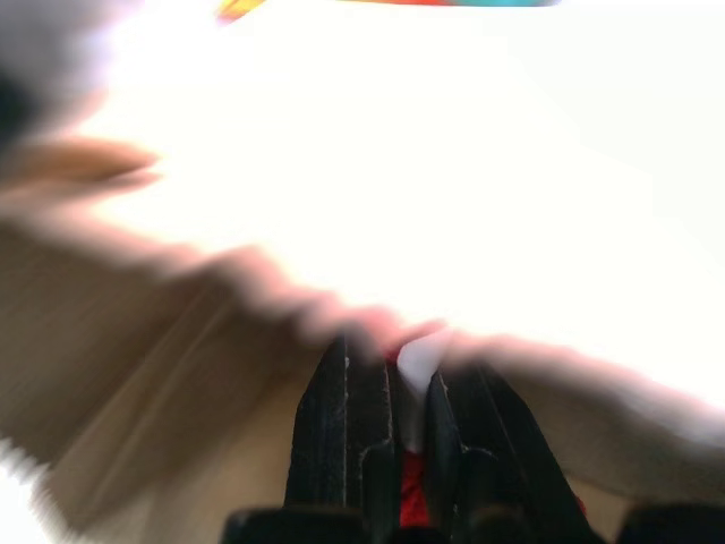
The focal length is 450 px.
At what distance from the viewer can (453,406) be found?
71 millimetres

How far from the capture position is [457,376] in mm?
75

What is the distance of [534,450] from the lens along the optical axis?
0.06 m

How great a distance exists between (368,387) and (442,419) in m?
0.01

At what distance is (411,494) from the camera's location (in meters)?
0.08

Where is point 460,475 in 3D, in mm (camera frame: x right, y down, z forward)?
(15, 29, 64)

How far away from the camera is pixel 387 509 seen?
63 millimetres

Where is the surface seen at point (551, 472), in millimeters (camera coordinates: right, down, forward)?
(27, 27, 61)

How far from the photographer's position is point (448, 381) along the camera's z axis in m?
0.07

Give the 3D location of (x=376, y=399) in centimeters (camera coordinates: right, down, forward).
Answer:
(0.3, 2.0, 7.0)

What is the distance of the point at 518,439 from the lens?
0.07 metres

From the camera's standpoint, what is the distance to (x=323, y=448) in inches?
2.45

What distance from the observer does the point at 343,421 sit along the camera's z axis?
66mm
